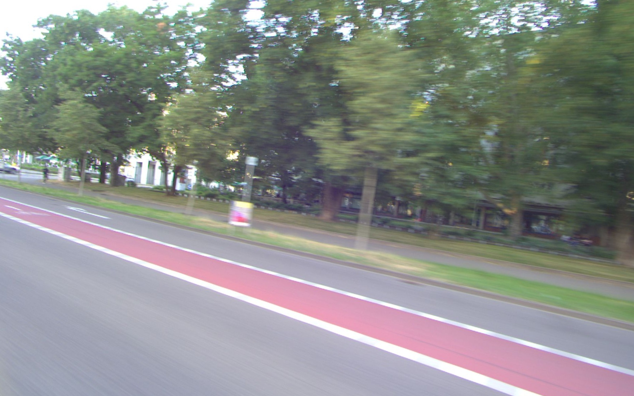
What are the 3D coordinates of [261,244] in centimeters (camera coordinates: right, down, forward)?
(-188, 152, 1192)

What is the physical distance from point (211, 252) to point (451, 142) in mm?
9868

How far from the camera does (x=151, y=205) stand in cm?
2309

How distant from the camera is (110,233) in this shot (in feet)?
34.2

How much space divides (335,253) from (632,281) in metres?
9.61

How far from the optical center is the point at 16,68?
94.3 ft

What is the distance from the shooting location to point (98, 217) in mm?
14217

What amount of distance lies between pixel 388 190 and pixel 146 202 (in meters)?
17.5

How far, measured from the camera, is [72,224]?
11.1 m

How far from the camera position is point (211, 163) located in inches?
636

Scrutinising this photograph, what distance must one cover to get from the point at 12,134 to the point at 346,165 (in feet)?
95.5

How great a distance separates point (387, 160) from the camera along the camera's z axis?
11.2m

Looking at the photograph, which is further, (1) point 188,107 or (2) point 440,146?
(1) point 188,107

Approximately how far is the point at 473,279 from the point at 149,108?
74.1 feet

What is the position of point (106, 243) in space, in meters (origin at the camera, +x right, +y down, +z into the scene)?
(-5.14, 1.06, 8.58)

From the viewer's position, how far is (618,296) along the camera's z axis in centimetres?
958

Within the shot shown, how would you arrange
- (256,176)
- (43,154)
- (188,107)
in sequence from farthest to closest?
(43,154), (256,176), (188,107)

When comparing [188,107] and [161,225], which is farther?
[188,107]

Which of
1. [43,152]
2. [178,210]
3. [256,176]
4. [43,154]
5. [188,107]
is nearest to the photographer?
[188,107]

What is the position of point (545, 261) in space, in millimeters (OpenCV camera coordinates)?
(8699, 2327, 13613)

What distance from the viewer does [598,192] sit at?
1322 centimetres

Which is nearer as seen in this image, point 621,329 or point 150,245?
point 621,329

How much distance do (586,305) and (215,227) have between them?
12709 millimetres
